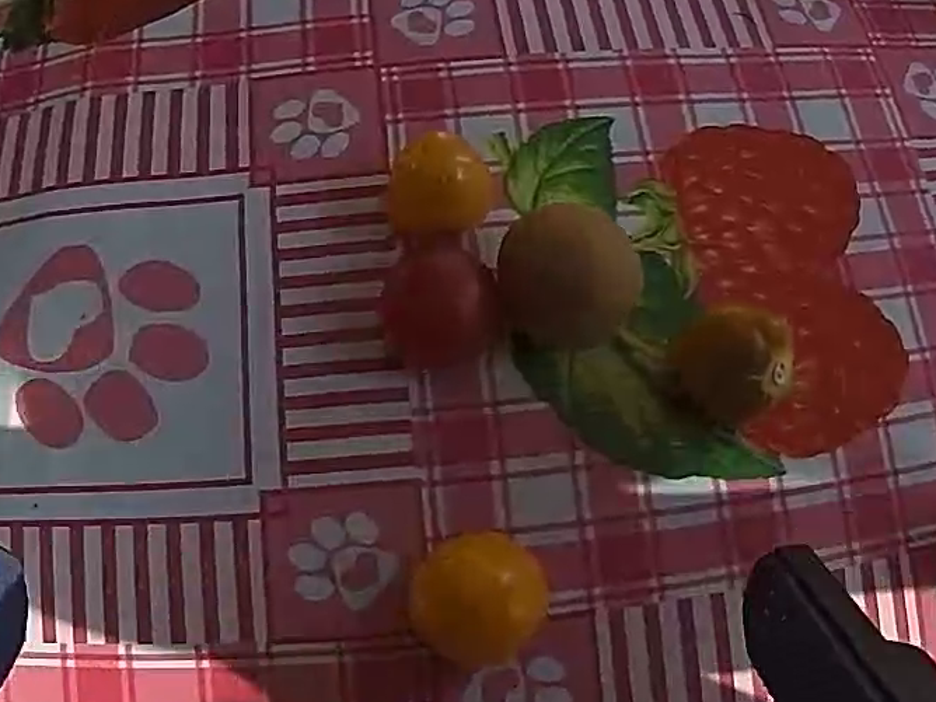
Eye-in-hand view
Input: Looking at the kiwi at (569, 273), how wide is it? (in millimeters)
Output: 27 millimeters.
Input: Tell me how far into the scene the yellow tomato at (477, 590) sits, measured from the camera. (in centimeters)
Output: 13 centimeters.
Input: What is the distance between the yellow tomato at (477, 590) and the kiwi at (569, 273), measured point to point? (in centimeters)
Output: 6 centimeters.
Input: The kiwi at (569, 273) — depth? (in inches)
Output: 6 inches.
